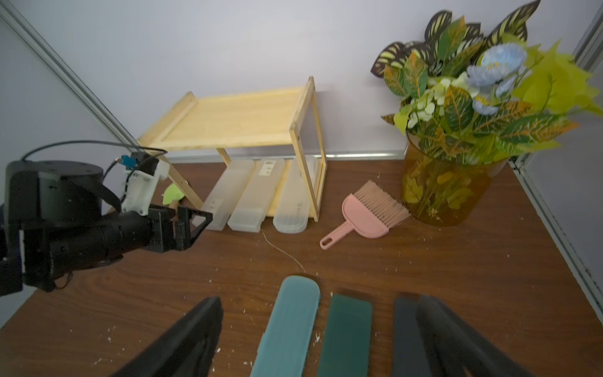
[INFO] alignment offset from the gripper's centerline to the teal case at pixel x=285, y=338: left by 4 cm, down by 27 cm
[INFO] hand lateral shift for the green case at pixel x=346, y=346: right by 5 cm
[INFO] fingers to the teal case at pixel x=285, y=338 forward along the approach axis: 15 cm
